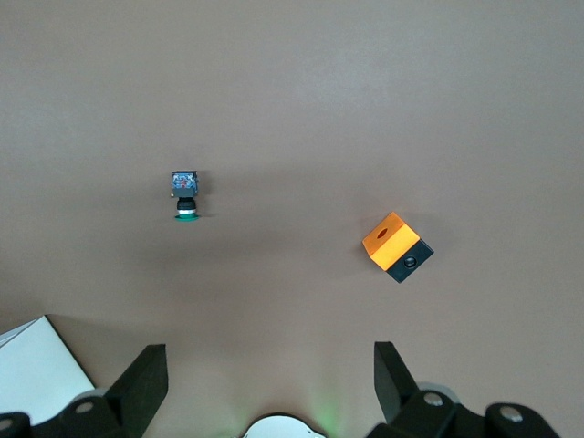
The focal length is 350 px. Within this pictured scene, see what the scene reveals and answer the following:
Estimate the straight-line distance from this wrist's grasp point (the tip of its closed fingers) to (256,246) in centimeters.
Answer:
44.1

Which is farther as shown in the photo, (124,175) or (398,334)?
(398,334)

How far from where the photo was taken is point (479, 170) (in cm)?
55.9

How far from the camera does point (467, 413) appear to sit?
0.105 metres

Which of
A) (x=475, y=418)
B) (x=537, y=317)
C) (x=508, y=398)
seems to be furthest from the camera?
(x=508, y=398)

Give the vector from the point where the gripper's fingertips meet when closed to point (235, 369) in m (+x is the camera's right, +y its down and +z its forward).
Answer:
(-0.100, 0.223, 0.504)

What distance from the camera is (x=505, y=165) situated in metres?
0.556

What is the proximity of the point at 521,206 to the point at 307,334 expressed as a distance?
42.5 cm

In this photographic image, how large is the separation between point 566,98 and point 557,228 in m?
0.208

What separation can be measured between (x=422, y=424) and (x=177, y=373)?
67.8cm

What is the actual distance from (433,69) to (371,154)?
151mm

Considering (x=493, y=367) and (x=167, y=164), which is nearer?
(x=167, y=164)

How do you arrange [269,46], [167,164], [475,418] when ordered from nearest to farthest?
[475,418] < [269,46] < [167,164]

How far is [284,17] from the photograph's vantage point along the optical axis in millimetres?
504

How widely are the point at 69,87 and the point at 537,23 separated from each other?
69.6 cm

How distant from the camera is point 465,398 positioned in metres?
0.682

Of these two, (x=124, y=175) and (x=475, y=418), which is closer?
(x=475, y=418)

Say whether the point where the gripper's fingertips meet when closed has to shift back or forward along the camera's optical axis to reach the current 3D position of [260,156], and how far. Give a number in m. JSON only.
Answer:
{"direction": "forward", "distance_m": 0.396}

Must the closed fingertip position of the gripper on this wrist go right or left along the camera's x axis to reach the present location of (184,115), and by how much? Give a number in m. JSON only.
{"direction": "left", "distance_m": 0.158}

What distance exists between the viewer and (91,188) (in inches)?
22.73

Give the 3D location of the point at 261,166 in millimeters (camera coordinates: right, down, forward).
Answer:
(-52, -86, 564)

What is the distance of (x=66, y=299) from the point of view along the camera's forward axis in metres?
0.632

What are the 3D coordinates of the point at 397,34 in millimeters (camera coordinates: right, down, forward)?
(150, -270, 508)

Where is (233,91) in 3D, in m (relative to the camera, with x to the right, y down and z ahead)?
(-0.092, -0.195, 0.533)

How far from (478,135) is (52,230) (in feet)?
2.352

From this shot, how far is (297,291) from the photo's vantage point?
623 millimetres

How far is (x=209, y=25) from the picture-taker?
508 millimetres
